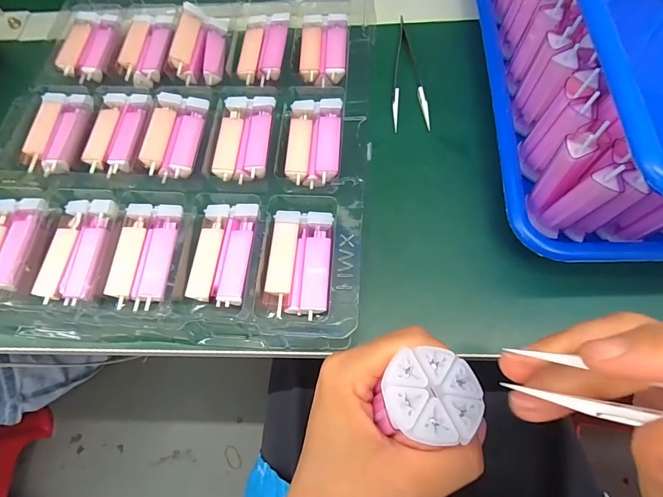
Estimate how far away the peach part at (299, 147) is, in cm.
28.5
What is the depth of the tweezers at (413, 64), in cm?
31.5
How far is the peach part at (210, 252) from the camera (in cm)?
25.4
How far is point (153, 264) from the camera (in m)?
0.249
